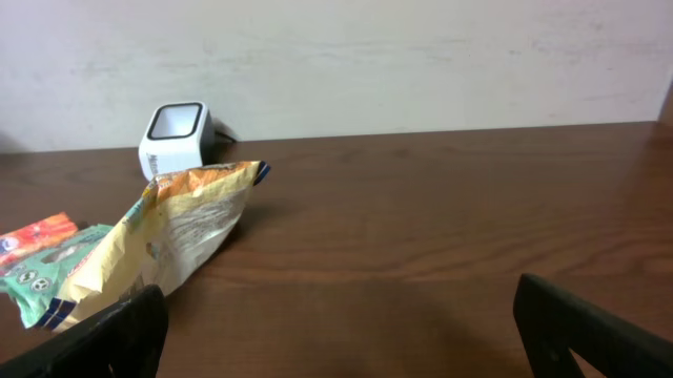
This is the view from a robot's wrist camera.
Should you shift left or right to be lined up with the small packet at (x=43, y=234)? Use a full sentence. To line up with the small packet at (x=43, y=234), the gripper must shift left.
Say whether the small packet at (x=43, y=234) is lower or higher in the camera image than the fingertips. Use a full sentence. In the camera image, the small packet at (x=43, y=234) appears higher than the fingertips.
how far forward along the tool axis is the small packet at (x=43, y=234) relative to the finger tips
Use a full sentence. The axial distance from the jaws to the small packet at (x=43, y=234) is 235 millimeters.
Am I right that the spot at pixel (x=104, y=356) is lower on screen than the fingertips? Yes.
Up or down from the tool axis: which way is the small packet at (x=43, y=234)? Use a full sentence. To aim directly at the small packet at (x=43, y=234), the end effector must shift, in its own frame, down.
